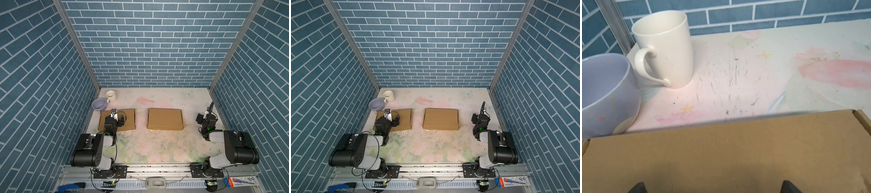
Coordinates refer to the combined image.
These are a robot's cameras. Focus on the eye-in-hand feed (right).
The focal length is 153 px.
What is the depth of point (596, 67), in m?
0.239
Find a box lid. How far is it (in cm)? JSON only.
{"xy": [735, 151], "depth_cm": 13.7}
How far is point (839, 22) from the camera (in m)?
0.380
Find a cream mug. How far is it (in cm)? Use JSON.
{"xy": [665, 49], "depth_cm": 21.6}
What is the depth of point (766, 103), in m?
0.237
